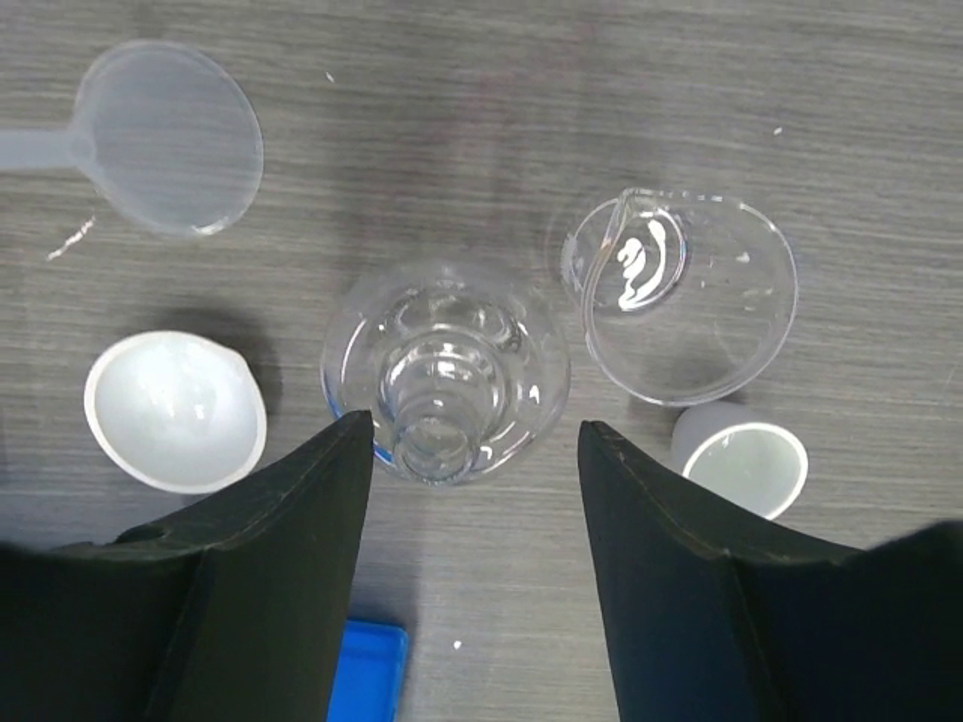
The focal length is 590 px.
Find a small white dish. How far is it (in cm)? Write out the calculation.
Pixel: (172, 399)
Endpoints: (86, 412), (265, 412)
Size in pixels = 265 - 86 = 179 px
True size ≈ 6.5 cm
Depth = focal length * true size / size in pixels = 590 * 6.5 / 179 = 21.4 cm
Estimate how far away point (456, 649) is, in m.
0.29
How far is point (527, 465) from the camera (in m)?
0.25
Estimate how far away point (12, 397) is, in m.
0.23
